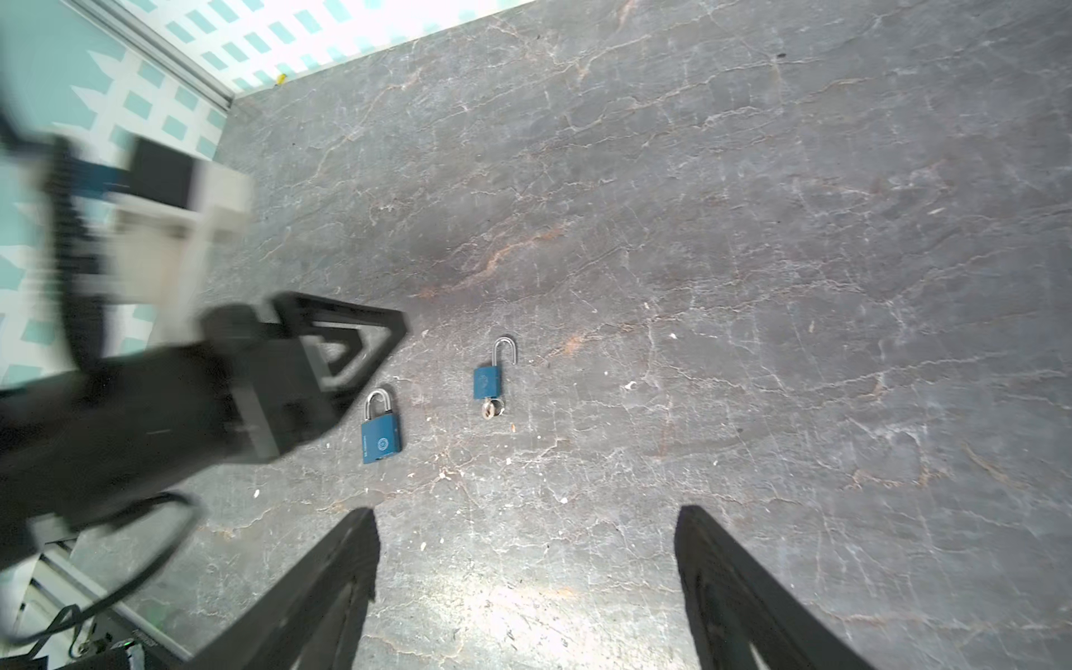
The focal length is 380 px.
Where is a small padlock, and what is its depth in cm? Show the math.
Location: (381, 440)
Endpoints: (377, 388), (382, 457)
Apparent span = √((382 − 377)² + (457 − 388)²) = 69 px
Real span ≈ 6.6 cm
Distance = focal length × real span / apparent span = 380 × 6.6 / 69 = 36.3 cm
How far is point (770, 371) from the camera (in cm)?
25.2
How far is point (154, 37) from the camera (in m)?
0.613
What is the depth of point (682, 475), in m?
0.257
